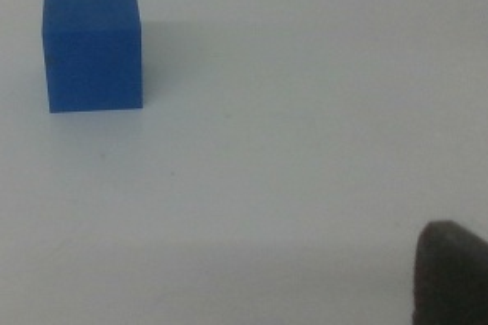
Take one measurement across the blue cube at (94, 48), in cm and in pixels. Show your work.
Actual size ≈ 4.8 cm
Opposite edges: (45, 50), (141, 47)
Apparent size = √((141 - 45)² + (50 - 47)²) = 96 px
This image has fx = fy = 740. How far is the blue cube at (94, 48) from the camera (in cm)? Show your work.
Distance = focal length × actual size / apparent size = 740 × 4.8 / 96 = 37.0 cm
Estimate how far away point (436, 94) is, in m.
0.420
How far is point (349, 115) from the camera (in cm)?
40.3
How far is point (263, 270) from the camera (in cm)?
31.0
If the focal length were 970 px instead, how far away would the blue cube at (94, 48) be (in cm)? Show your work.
Distance = focal length × actual size / apparent size = 970 × 4.8 / 96 = 48.5 cm
